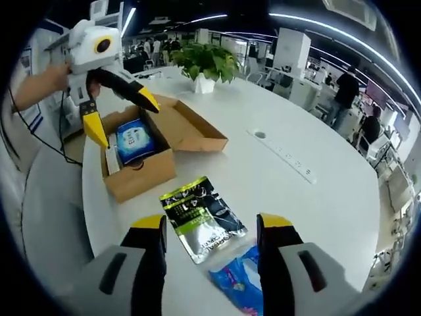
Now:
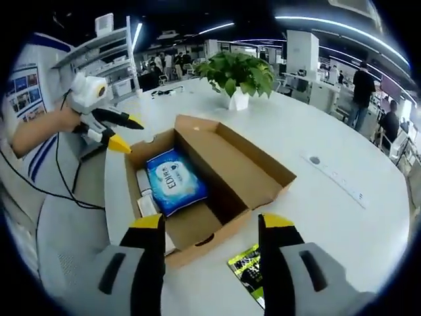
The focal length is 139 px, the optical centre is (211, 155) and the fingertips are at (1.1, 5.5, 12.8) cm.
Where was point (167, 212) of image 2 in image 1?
[125, 159]
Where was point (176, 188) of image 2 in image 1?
[134, 144]
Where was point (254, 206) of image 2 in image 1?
[176, 148]
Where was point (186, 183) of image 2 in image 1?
[141, 141]
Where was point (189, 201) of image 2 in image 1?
[141, 153]
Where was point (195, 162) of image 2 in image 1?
[151, 127]
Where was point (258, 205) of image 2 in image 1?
[181, 150]
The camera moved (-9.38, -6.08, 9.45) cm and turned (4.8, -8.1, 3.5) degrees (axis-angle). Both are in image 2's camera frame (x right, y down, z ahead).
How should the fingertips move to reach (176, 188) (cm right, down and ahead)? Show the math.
In image 1: (134, 144)
Lens distortion: too large to triangulate
Depth by eye: about 28.5 cm
Right of the camera: about -7.4 cm
Down from the camera: about 7.1 cm
Offset = (right, down, depth) - fingertips = (-7.4, 7.1, 28.5) - (1.1, 5.5, 12.8) = (-8.5, 1.6, 15.7) cm
Is that point where the fingertips would close? no
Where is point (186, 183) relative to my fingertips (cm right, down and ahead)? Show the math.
In image 1: (141, 141)
Lens distortion: too large to triangulate
Depth by eye: about 29.2 cm
Right of the camera = (x - centre x) * depth / focal length = (186 - 211) * 29.2 / 139 = -5.3 cm
Down from the camera = (y - centre y) * depth / focal length = (183 - 155) * 29.2 / 139 = 5.9 cm
Offset = (right, down, depth) - fingertips = (-5.3, 5.9, 29.2) - (1.1, 5.5, 12.8) = (-6.4, 0.4, 16.4) cm
Is that point where the fingertips would close? no
